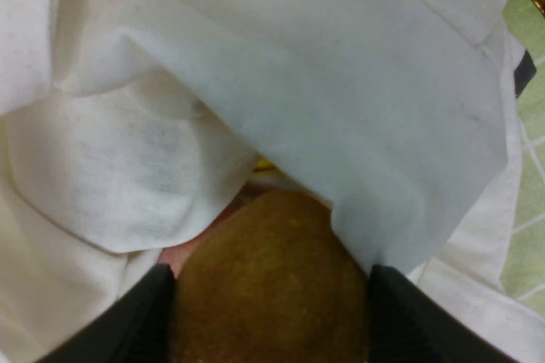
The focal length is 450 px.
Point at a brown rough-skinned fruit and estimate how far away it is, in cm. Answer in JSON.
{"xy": [271, 301], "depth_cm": 9.5}
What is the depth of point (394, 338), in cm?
9.7
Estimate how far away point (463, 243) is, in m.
0.240
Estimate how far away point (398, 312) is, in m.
0.094
